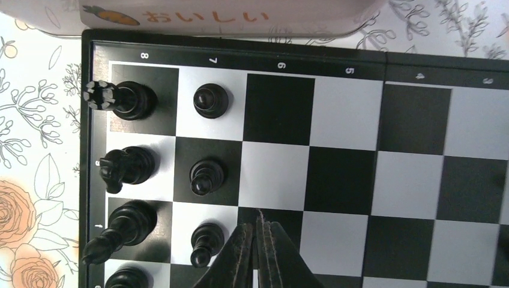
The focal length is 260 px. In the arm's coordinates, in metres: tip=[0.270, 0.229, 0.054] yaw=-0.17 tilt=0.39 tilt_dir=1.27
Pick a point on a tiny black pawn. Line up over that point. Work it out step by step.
Tiny black pawn: pixel (207, 237)
Where the gripper would land: (258, 213)
Offset right in the picture ≈ -0.024 m
Offset up in the picture ≈ -0.009 m
Picture right, in the arm's axes = (cos(yaw), sin(yaw)) = (cos(-0.17), sin(-0.17)) = (0.986, -0.169)
Picture up, in the arm's axes = (-sin(yaw), cos(yaw)) = (0.169, 0.986)
Move = offset right * picture right + offset up * picture up = -0.024 * (0.986, -0.169) + (-0.009) * (0.169, 0.986) = (-0.025, -0.005) m
Goal = tip + move = (0.270, 0.229) + (-0.025, -0.005) = (0.245, 0.224) m
Length of the move = sqrt((-0.025)^2 + (-0.005)^2) = 0.025 m
Lined up before the move (within 0.02 m)? 0.025 >= 0.02, so no
